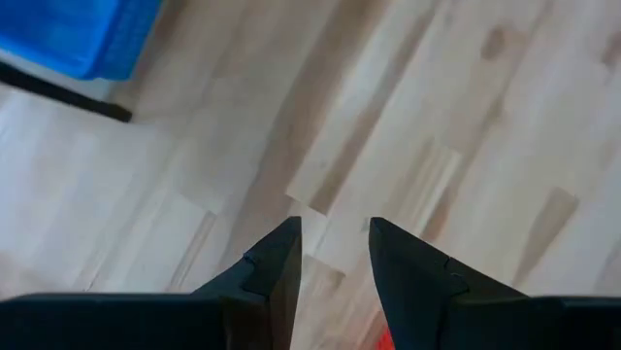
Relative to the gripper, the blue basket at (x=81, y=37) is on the left.
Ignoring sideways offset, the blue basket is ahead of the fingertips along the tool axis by 7 in.
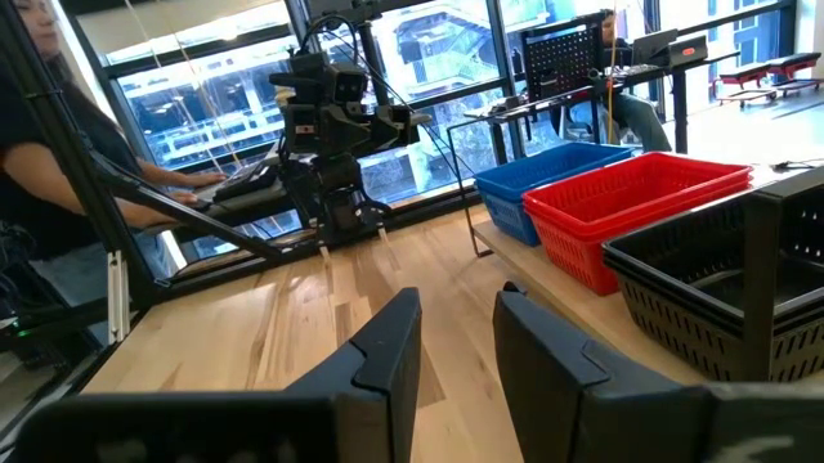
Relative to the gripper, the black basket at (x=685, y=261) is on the right.
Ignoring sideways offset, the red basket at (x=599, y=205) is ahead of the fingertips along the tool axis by 13 in.
